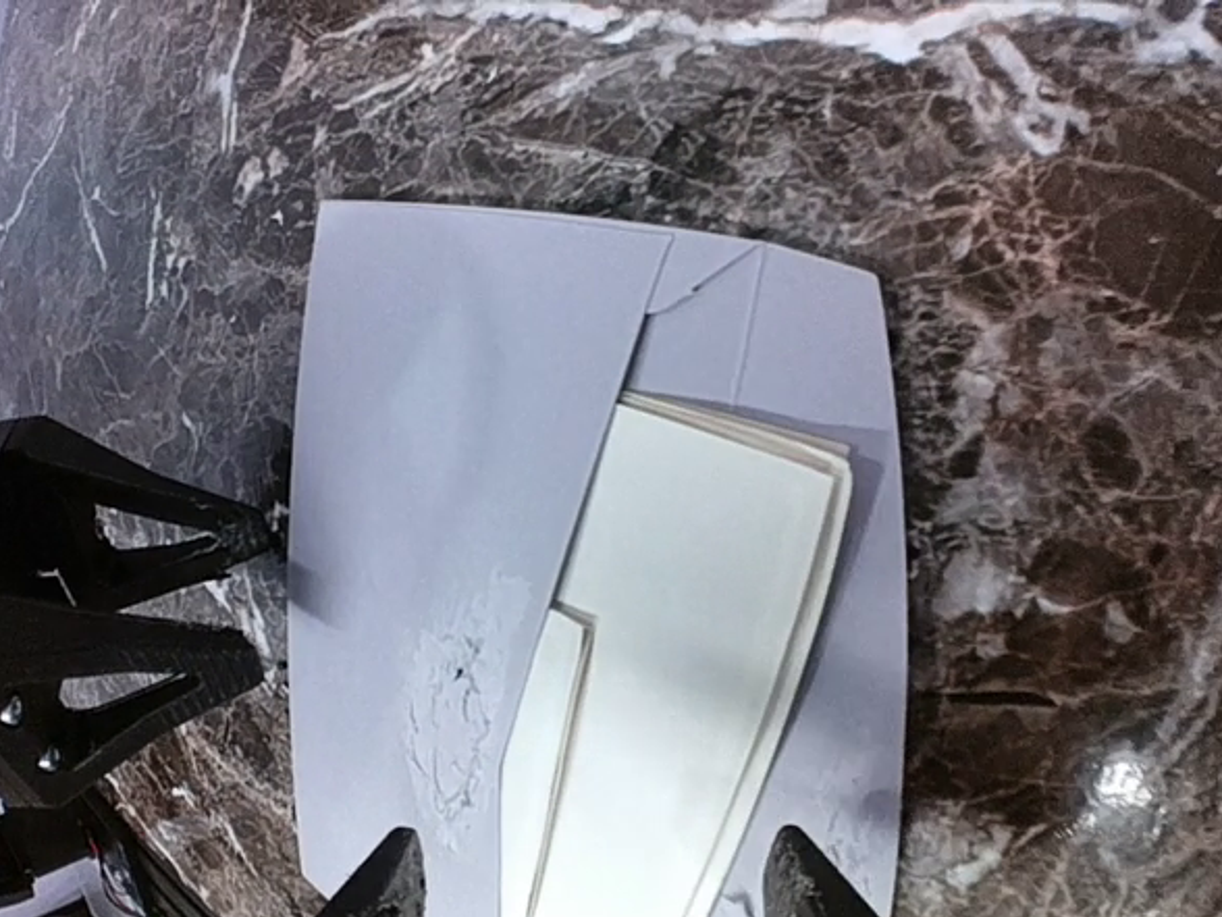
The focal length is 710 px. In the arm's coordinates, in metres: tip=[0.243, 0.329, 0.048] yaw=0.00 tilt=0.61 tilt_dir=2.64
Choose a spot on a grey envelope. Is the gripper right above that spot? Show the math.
Grey envelope: at (445, 416)
Where the gripper would land: (692, 761)
Offset right in the image ≈ -0.057 m
Offset up in the image ≈ 0.060 m
Image right, in the arm's axes = (cos(yaw), sin(yaw)) = (cos(0.00), sin(0.00)) = (1.000, 0.000)
Image up, in the arm's axes = (-sin(yaw), cos(yaw)) = (0.000, 1.000)
Move = offset right × image right + offset up × image up = -0.057 × (1.000, 0.000) + 0.060 × (0.000, 1.000) = (-0.057, 0.060) m
New position = tip + move = (0.243, 0.329) + (-0.057, 0.060) = (0.186, 0.389) m
Distance to move = √((-0.057)² + 0.060²) = 0.083 m
Lined up (within 0.02 m)? 0.083 ≥ 0.02, so no
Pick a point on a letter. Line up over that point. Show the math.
Letter: at (705, 604)
Where the gripper would land: (692, 761)
Offset right in the image ≈ 0.001 m
Offset up in the image ≈ 0.030 m
Image right, in the arm's axes = (cos(yaw), sin(yaw)) = (cos(0.00), sin(0.00)) = (1.000, 0.000)
Image up, in the arm's axes = (-sin(yaw), cos(yaw)) = (0.000, 1.000)
Move = offset right × image right + offset up × image up = 0.001 × (1.000, 0.000) + 0.030 × (0.000, 1.000) = (0.001, 0.030) m
New position = tip + move = (0.243, 0.329) + (0.001, 0.030) = (0.244, 0.359) m
Distance to move = √(0.001² + 0.030²) = 0.030 m
Lined up already (within 0.02 m)? 0.030 ≥ 0.02, so no
